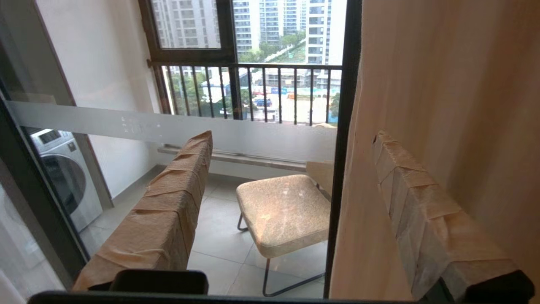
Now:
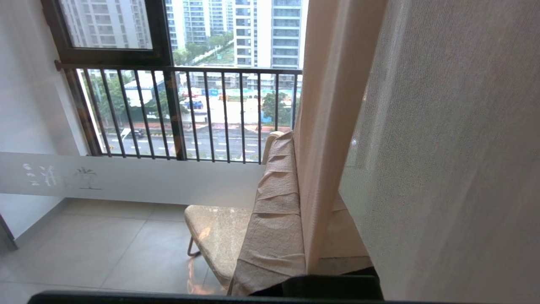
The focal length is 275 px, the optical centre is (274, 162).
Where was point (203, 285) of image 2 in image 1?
[246, 254]
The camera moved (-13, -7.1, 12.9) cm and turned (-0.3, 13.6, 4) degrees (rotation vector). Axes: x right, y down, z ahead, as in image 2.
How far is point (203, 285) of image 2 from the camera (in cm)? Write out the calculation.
Same point in image 1: (246, 254)
Lens distortion: small
Corrected for the turn = (246, 254) rotated by (0.3, -13.6, -4) degrees = (184, 261)
Parallax in y = 261 - 285 = -24 px
Pixels from centre = 261 - 162 = 99 px
Depth = (focal length · move down - pixels from centre · move ahead) / parallax = (275 · (-7.1) - 99 · 12.9) / (-24) = (-1952.5 - 1277.1) / (-24) = -3229.6 / (-24) = 134.6 cm
